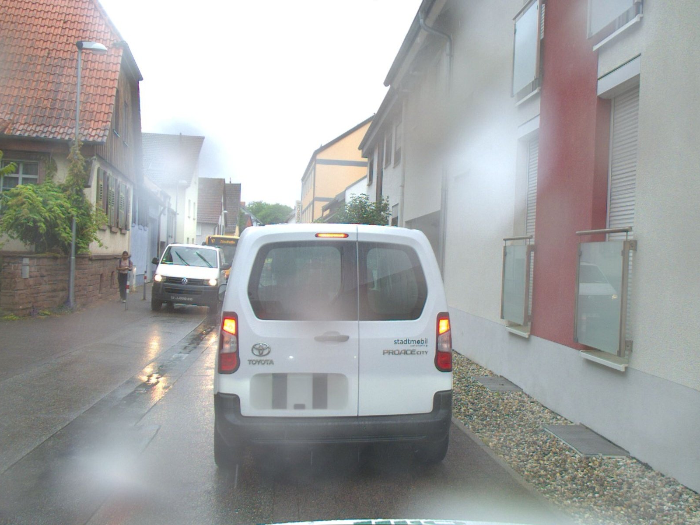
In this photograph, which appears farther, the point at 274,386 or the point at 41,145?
the point at 41,145

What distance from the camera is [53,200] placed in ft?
54.9

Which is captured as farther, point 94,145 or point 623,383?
point 94,145

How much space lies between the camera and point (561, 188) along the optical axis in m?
7.81

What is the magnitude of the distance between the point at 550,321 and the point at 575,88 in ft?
8.15

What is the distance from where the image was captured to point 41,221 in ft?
52.9

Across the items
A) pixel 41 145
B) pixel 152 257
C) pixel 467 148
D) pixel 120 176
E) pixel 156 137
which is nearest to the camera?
pixel 467 148

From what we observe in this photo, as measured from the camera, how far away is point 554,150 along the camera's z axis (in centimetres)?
811

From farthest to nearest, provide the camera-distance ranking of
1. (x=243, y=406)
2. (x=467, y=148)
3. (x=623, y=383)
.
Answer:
(x=467, y=148), (x=623, y=383), (x=243, y=406)

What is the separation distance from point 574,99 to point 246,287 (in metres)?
4.46

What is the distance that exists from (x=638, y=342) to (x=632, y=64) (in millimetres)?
2350

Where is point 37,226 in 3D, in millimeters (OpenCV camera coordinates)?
(-7225, -784, 16586)

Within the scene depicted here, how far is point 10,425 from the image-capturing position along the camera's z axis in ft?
21.8

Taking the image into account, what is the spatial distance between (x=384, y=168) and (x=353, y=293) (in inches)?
816

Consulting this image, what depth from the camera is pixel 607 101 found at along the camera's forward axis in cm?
679

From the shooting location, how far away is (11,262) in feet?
50.6

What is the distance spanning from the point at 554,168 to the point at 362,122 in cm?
4746

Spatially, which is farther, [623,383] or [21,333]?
[21,333]

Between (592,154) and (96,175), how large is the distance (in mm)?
15662

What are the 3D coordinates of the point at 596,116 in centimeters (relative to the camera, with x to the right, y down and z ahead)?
(245, -138, 692)

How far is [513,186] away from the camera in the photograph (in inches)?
378

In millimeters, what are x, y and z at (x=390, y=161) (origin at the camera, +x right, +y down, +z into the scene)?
(1348, -3157, 23181)

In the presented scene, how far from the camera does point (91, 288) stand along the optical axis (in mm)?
19395
